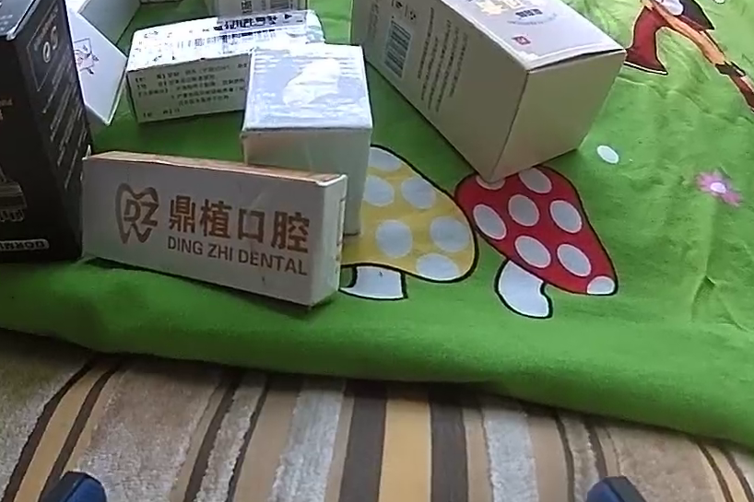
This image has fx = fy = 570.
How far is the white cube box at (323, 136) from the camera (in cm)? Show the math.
Physical span ≈ 3.3 cm
Opposite edges: (243, 127), (369, 142)
Span in pixels = √((369 − 243)² + (142 − 127)²) = 127 px
Depth = focal length × physical span / span in pixels = 570 × 3.3 / 127 = 14.8 cm
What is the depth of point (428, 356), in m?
0.136
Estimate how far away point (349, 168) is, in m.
0.151
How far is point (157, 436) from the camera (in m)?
0.121
